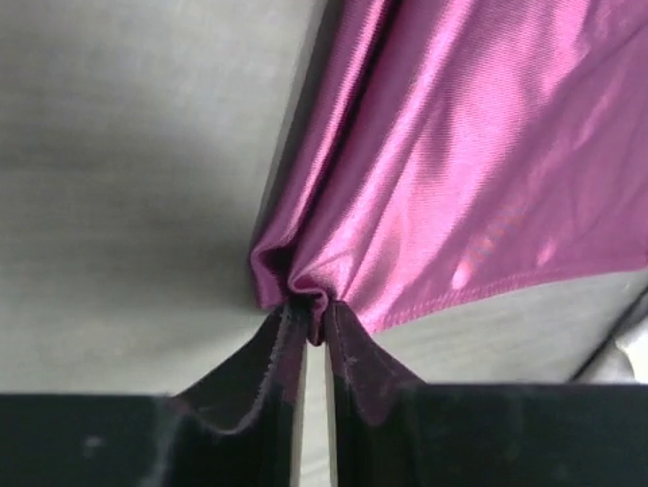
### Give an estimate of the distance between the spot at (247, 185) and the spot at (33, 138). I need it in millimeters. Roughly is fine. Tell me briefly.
Somewhere around 45 millimeters.

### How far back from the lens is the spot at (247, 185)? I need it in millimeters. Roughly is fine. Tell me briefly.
Estimated at 120 millimeters.

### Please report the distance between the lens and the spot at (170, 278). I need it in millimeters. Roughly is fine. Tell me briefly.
About 121 millimeters.

